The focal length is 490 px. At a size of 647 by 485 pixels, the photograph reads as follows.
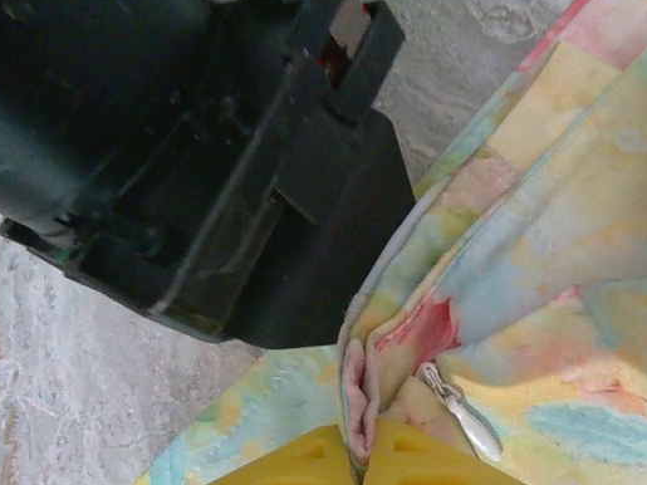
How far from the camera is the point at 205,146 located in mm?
79

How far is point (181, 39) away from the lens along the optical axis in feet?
0.26

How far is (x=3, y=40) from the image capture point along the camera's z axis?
0.07m

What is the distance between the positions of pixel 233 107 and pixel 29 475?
0.17 meters

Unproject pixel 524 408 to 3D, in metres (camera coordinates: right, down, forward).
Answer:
(0.055, 0.045, 0.128)

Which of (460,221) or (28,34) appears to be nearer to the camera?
(28,34)

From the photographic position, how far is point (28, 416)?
0.600 feet

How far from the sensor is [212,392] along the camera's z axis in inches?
6.74

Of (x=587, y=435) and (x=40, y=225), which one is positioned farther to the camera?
(x=587, y=435)

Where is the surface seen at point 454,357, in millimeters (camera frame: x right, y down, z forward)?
(36, 32, 132)

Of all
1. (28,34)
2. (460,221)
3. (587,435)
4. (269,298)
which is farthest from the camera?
(460,221)

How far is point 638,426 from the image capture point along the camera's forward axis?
12.3cm

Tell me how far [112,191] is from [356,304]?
5.9 cm

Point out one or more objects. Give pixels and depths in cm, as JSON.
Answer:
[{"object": "zipper", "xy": [461, 414], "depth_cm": 12.8}]

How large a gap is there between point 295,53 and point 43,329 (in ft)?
0.56

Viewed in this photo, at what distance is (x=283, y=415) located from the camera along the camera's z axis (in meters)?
0.14

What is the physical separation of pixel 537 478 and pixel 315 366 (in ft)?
0.23

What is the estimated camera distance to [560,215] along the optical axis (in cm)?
15.6
